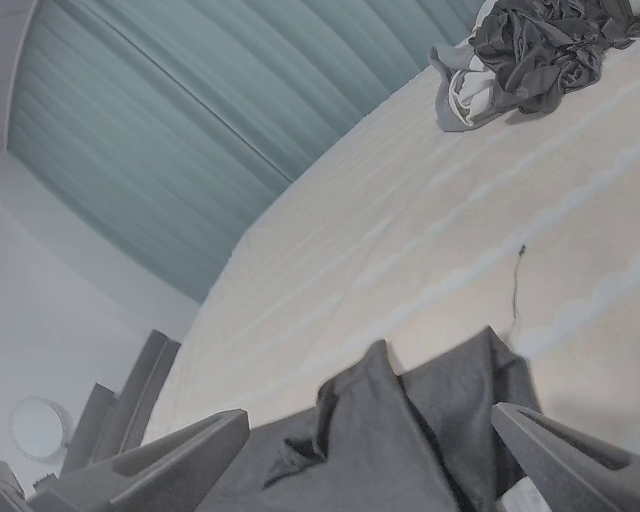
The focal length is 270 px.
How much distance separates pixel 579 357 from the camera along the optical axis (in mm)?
92

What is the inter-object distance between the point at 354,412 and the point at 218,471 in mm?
139

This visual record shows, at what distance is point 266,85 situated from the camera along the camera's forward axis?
138.9cm

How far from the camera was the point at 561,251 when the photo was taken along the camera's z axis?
0.436ft

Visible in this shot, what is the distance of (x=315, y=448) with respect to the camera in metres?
0.18

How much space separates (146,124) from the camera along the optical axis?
1548 mm

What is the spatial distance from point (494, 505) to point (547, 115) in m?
0.36

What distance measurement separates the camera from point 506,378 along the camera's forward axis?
4.52 inches

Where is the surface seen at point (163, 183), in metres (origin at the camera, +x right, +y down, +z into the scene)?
(-1.143, -0.534, 1.816)

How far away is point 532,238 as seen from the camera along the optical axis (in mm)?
157

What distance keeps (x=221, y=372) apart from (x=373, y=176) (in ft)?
1.57

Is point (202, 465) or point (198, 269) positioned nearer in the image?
point (202, 465)

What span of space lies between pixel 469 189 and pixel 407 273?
112 mm

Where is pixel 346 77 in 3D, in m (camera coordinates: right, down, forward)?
(0.114, -0.973, 1.315)

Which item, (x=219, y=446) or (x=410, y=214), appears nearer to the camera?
(x=219, y=446)

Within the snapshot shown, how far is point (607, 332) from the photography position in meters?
0.09

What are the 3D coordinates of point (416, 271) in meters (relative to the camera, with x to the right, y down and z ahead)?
(0.089, 0.014, 0.237)

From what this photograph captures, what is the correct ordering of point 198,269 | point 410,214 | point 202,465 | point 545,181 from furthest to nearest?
point 198,269
point 410,214
point 545,181
point 202,465

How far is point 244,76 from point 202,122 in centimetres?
39.4

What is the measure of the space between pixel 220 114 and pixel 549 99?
1.70 metres

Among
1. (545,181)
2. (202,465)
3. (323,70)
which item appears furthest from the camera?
(323,70)

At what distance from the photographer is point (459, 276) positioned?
19.3 cm

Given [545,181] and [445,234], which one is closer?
[545,181]
